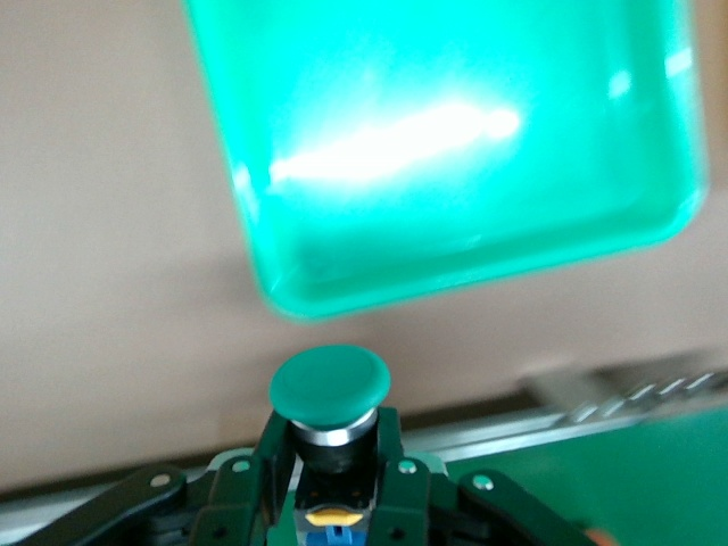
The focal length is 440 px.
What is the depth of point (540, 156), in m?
0.260
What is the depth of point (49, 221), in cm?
26.9
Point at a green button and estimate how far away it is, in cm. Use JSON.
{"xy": [327, 386], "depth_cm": 13.9}
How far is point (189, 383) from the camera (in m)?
0.285
